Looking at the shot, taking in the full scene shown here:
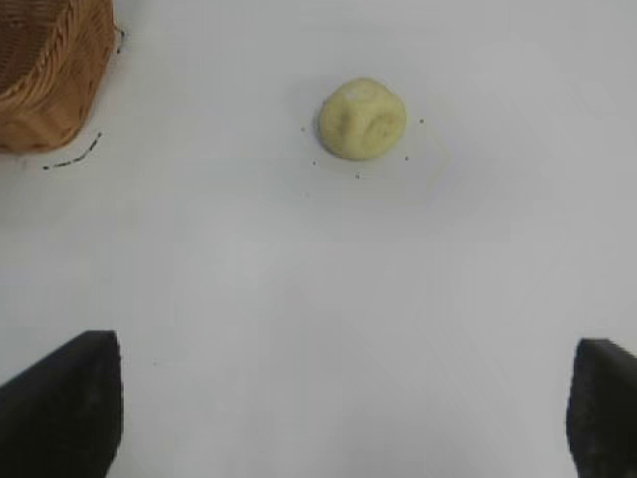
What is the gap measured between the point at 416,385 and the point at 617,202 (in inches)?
7.30

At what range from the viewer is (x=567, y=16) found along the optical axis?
538mm

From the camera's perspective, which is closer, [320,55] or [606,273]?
[606,273]

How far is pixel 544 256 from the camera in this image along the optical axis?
16.62 inches

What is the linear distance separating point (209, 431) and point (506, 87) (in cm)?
32.1

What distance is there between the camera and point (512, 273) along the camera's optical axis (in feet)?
1.370

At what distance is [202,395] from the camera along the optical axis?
392 mm

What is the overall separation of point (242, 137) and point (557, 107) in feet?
0.760

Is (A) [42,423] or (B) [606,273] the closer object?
(A) [42,423]

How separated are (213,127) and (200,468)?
24.3cm

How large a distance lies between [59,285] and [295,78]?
227 millimetres

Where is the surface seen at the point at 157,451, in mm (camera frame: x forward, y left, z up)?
(378, 87, -114)

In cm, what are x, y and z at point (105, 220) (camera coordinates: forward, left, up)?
(46.3, 14.3, 1.3)

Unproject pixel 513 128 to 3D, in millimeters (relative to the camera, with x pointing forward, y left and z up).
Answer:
(479, -141, 80)

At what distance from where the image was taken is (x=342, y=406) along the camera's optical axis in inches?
15.05

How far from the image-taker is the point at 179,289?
0.431 m

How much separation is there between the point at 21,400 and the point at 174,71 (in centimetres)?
47.4

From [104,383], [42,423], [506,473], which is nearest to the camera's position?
[42,423]

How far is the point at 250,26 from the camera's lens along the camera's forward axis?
0.558 metres

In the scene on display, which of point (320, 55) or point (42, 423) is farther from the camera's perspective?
point (320, 55)

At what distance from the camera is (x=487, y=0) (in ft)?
1.823

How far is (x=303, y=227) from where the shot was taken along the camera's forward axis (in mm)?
448

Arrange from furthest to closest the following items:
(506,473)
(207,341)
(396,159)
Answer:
1. (396,159)
2. (207,341)
3. (506,473)
